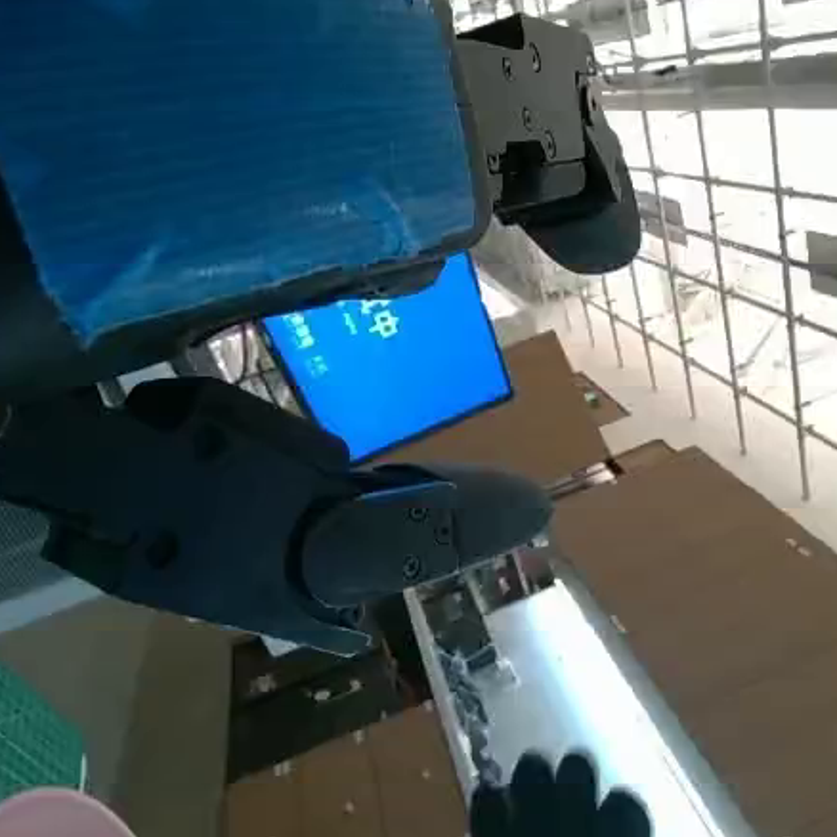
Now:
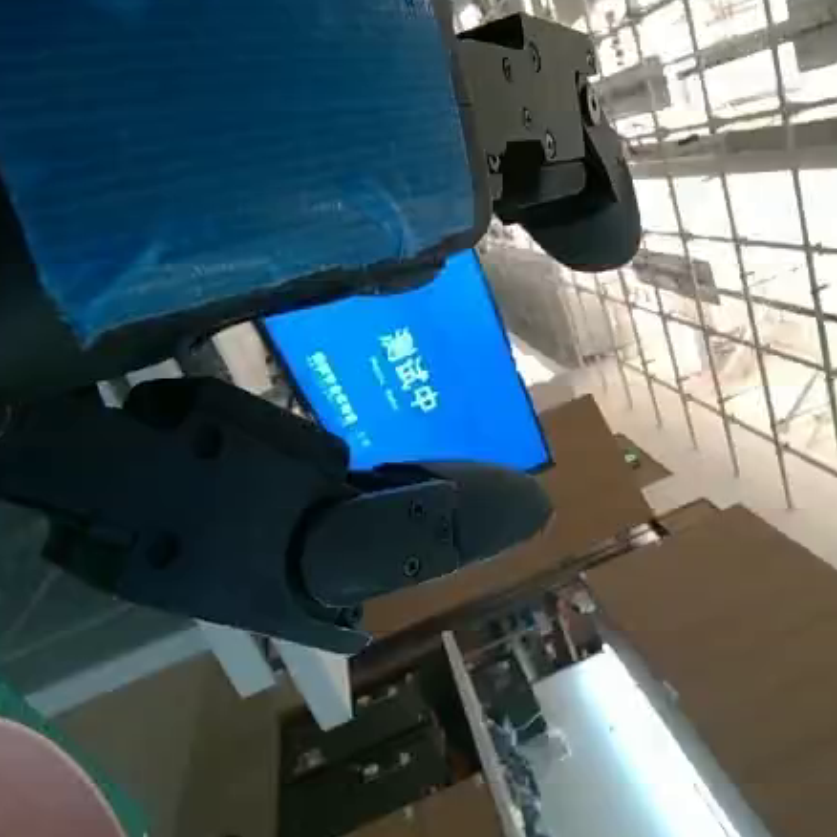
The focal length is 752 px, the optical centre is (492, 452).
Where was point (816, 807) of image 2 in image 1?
[752, 737]
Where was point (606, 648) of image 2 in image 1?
[558, 583]
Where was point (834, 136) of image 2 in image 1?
[813, 75]
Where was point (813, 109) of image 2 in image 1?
[794, 45]
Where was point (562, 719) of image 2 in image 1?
[512, 650]
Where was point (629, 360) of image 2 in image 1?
[593, 298]
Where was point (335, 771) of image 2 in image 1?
[286, 695]
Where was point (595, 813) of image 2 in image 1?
[540, 739]
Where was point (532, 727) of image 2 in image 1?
[482, 657]
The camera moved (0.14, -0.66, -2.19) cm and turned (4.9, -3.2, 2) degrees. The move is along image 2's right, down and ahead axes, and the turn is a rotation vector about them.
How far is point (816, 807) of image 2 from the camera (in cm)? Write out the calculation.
In image 1: (752, 737)
Lens distortion: small
Corrected for the turn = (752, 737) rotated by (-4.9, 3.2, -2) degrees = (822, 810)
Parallax in x = 822 - 816 = 6 px, too small to triangulate
Estimated depth ≈ 206.8 cm
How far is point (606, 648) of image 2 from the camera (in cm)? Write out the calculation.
In image 1: (558, 583)
Lens distortion: small
Corrected for the turn = (558, 583) rotated by (-4.9, 3.2, -2) degrees = (608, 648)
Parallax in x = 608 - 606 = 2 px, too small to triangulate
Estimated depth ≈ 318.1 cm
